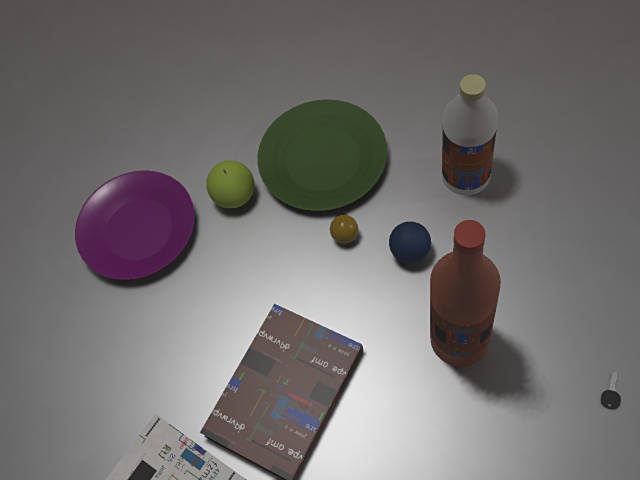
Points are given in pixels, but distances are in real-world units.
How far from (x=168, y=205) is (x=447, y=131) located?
1.392 feet

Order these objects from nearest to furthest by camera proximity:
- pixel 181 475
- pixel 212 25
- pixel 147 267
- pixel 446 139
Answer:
1. pixel 181 475
2. pixel 446 139
3. pixel 147 267
4. pixel 212 25

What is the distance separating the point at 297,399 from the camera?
1.006 meters

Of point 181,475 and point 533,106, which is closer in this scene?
point 181,475

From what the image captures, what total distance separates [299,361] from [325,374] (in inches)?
1.50

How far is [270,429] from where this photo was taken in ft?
3.259

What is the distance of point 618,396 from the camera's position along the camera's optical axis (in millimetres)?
979

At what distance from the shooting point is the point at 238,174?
1123 millimetres

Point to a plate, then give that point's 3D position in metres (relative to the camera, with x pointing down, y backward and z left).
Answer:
[322,155], at (-0.125, -1.186, -0.004)

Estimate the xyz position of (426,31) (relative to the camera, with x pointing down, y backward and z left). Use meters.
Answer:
(-0.330, -1.270, -0.169)

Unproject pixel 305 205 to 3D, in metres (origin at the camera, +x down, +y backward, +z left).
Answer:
(-0.049, -1.135, 0.021)

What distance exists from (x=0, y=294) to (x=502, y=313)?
27.76 inches

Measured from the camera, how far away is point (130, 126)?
1259 millimetres

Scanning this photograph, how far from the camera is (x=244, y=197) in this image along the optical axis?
1.133m

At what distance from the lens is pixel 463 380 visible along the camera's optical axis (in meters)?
1.015

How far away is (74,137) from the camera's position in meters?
1.263

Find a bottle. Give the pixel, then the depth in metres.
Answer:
[463,298], 0.844 metres

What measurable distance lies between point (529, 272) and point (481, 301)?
245 mm

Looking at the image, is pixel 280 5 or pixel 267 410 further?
pixel 280 5
